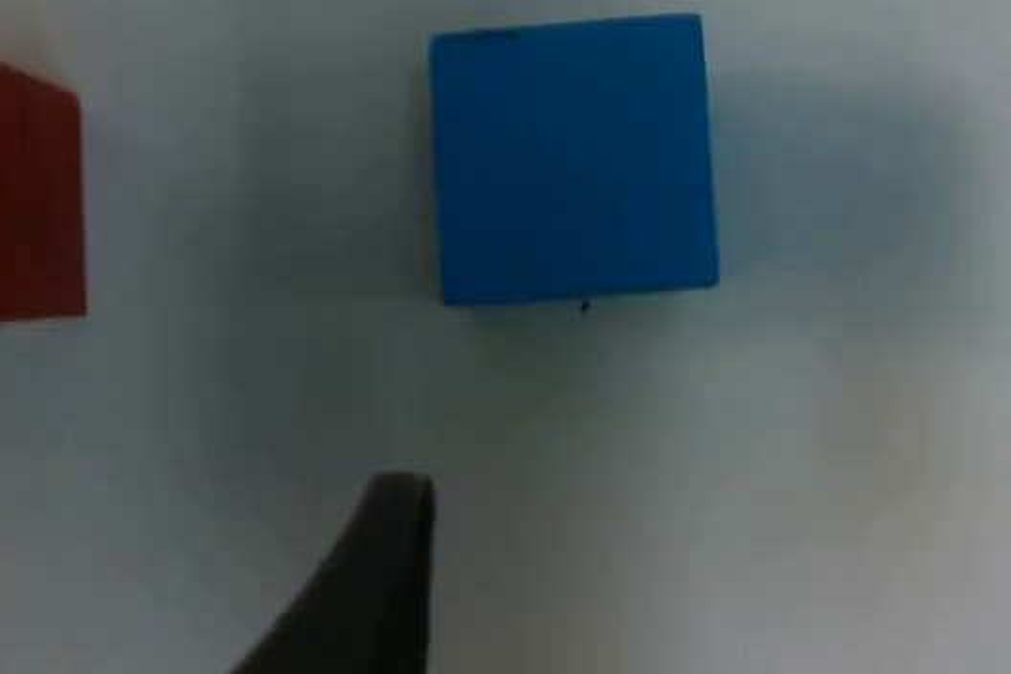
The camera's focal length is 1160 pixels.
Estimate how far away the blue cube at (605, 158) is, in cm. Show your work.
Actual size ≈ 4.9 cm
Opposite edges: (435, 170), (708, 151)
Apparent size = √((708 − 435)² + (170 − 151)²) = 274 px
Distance = focal length × actual size ÷ apparent size = 1160 × 4.9 ÷ 274 = 20.7 cm
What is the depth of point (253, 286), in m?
0.264
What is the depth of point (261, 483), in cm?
26.1
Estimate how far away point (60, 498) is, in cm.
26.4
